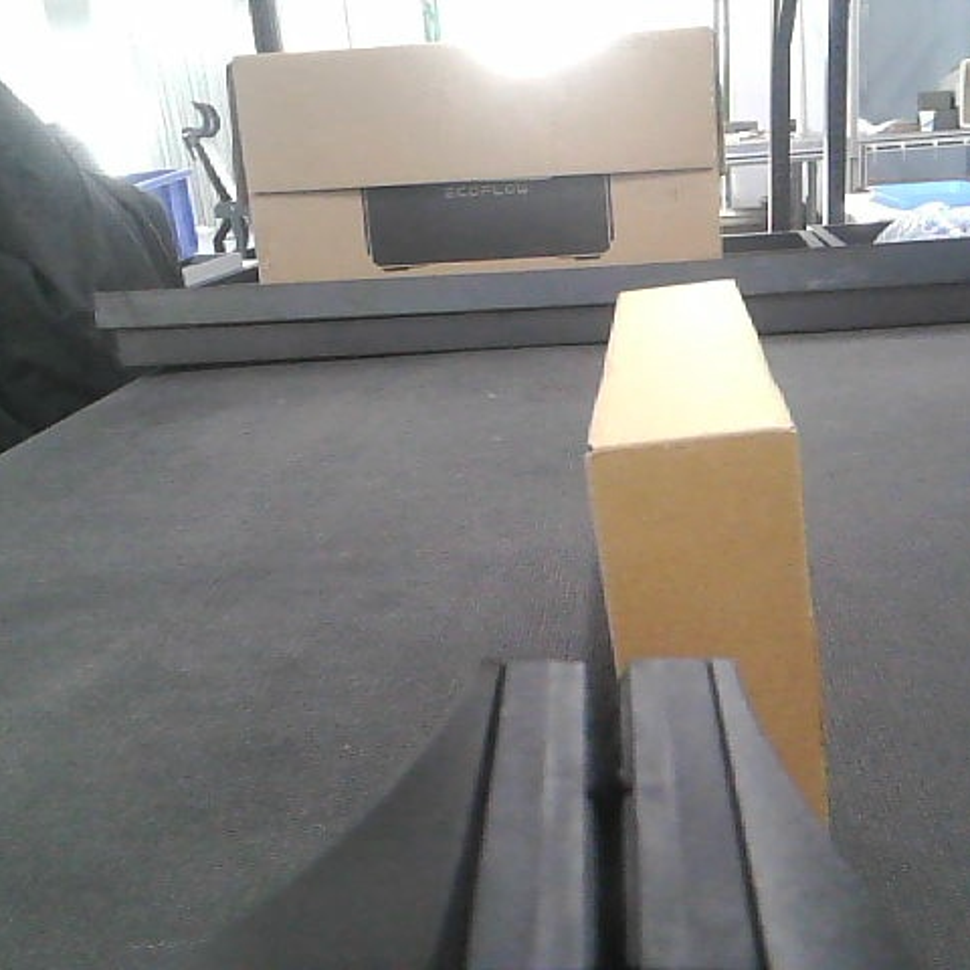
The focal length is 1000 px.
Checking: how far is the big carton from my camera right now? Give it in centimeters. -> The big carton is at a depth of 97.2 cm.
the big carton how wide
Give it in centimeters. -> Measured across, the big carton comes to 20.0 cm.
Actual length of the big carton, please. Give it in centimeters. -> End to end, the big carton spans about 45.8 cm.
